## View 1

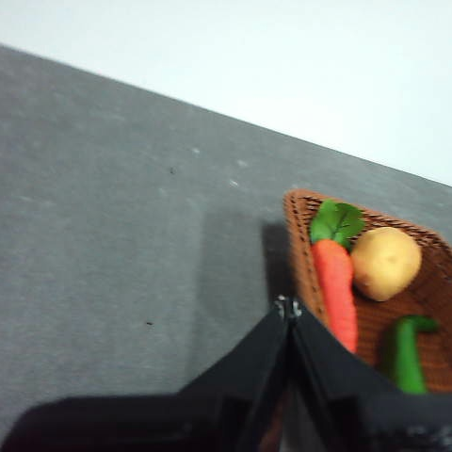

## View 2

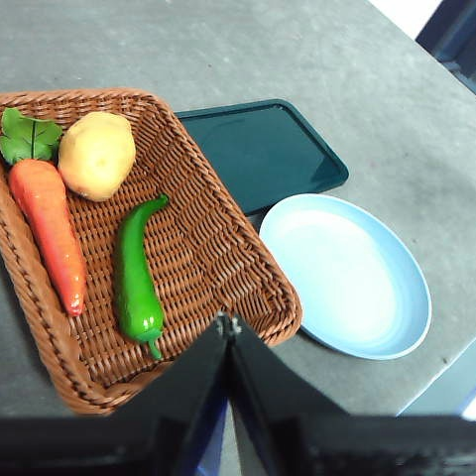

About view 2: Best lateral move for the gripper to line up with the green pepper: left.
